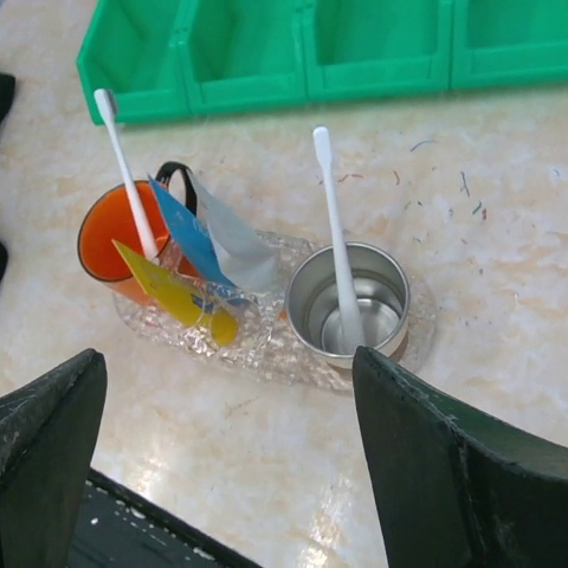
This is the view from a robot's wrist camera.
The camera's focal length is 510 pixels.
Input: distance gripper fingertips→the yellow toothpaste located at (170, 290)? A rough figure will do.
Output: 8 inches
